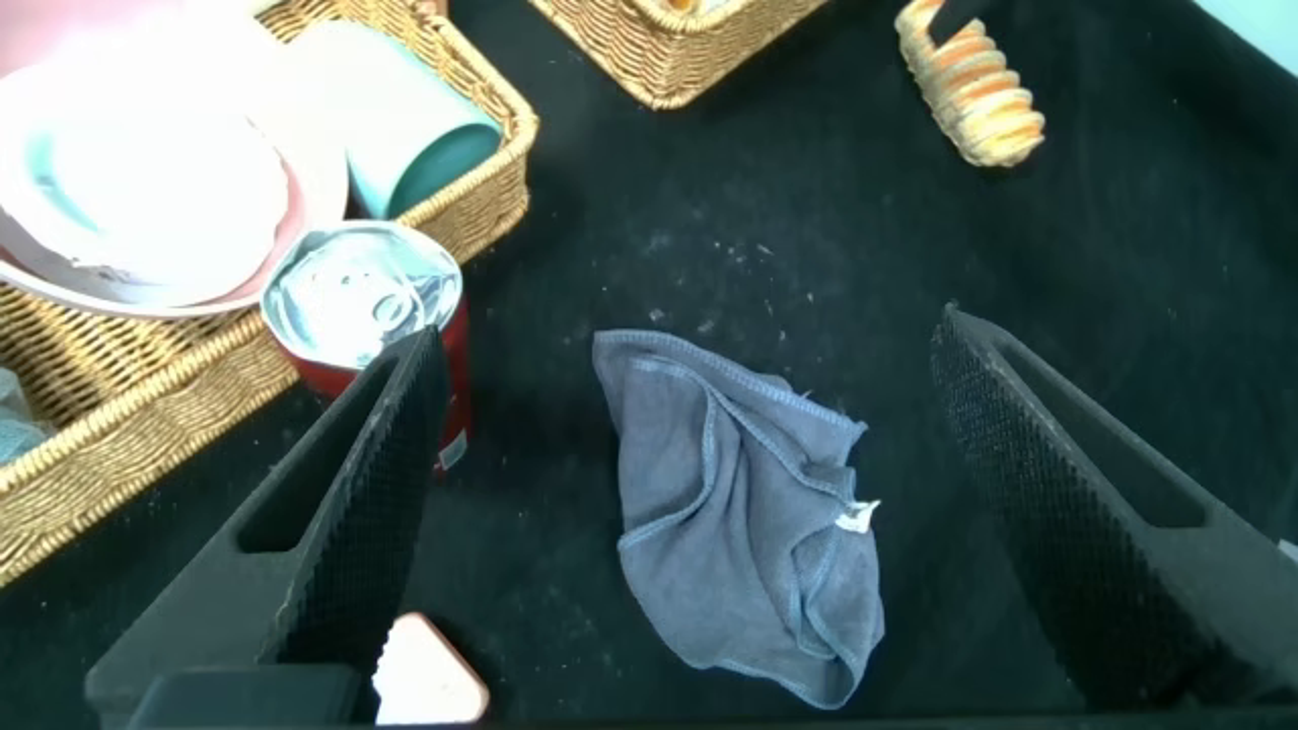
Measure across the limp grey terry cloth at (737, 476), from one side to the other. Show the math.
Real size ≈ 15.3 cm
Edges: (726, 361), (756, 676)
Apparent size = √((756 − 726)² + (676 − 361)²) = 316 px
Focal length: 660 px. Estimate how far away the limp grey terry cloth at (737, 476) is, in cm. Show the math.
Distance = focal length × real size ÷ apparent size = 660 × 15.3 ÷ 316 = 32.0 cm
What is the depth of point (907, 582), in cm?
35.0
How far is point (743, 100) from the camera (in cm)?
45.4
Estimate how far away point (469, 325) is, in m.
0.355
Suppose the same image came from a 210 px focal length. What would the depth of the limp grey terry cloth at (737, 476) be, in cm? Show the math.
Distance = focal length × real size ÷ apparent size = 210 × 15.3 ÷ 316 = 10.2 cm
